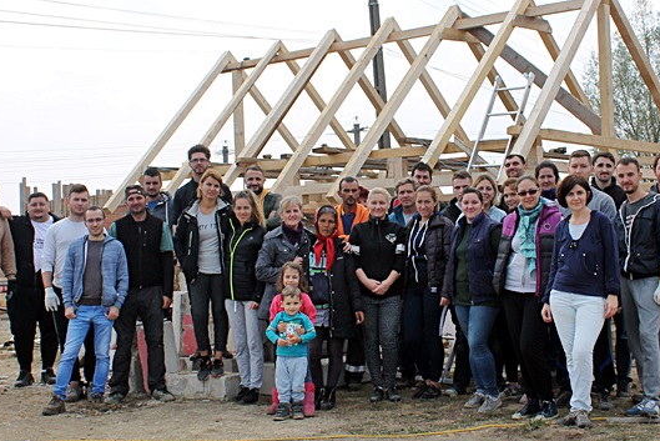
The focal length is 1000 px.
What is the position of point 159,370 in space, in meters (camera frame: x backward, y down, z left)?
(-8.82, 1.32, 1.50)

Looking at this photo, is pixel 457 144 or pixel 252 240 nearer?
pixel 252 240

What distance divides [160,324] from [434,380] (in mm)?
2444

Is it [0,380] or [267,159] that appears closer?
[0,380]

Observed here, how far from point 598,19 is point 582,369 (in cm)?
655

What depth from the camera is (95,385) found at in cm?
846

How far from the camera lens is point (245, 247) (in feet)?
27.0

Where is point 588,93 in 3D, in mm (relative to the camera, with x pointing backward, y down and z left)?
(-32650, -4194, -8516)

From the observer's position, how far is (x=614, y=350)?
7943 mm

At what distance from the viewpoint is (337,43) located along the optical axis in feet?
46.6

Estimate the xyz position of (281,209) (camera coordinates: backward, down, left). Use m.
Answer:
(-8.27, -0.09, 0.40)

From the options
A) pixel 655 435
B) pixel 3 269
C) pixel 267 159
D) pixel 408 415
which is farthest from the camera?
pixel 267 159

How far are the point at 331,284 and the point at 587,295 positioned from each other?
7.56 feet

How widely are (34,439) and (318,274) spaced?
8.22 ft

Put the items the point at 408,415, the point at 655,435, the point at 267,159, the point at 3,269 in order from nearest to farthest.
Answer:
the point at 655,435 → the point at 408,415 → the point at 3,269 → the point at 267,159

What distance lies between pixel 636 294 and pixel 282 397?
9.06ft

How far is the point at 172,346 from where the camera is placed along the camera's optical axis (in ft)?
30.2

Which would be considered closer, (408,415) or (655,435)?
(655,435)

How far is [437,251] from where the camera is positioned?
8.02m

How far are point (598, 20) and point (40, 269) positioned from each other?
708 centimetres

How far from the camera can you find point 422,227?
8.21m

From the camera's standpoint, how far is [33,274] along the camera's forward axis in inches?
379

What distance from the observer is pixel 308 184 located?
11750 mm
